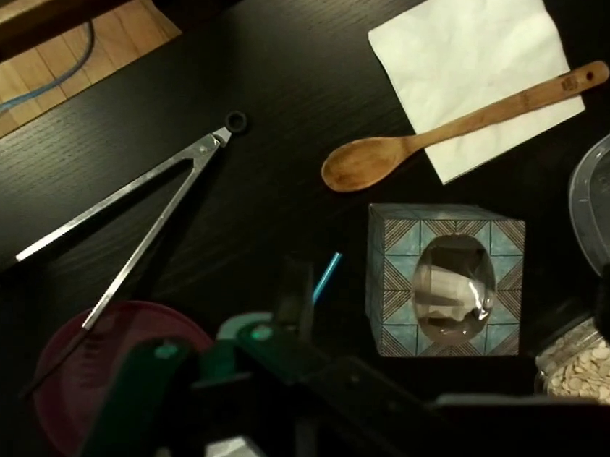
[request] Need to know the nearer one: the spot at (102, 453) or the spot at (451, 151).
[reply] the spot at (102, 453)
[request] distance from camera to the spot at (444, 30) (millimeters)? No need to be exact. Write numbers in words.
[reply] five hundred sixteen millimetres
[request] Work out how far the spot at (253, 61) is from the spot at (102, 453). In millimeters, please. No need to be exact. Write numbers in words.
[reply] four hundred eighty-seven millimetres
